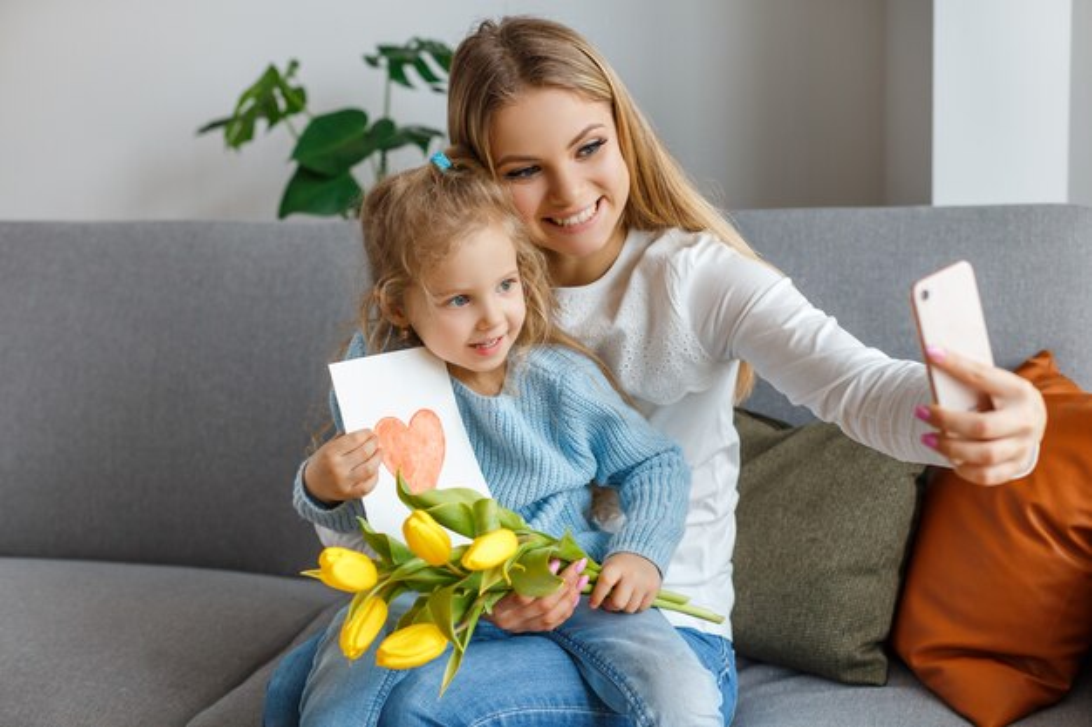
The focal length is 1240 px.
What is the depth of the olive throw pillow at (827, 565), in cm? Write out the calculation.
Edges: (827, 424), (827, 679)
Real size ≈ 32.2 cm
Size in the image = 679 - 424 = 255 px
Distance = focal length × real size / size in the image = 1240 × 32.2 / 255 = 156.6 cm
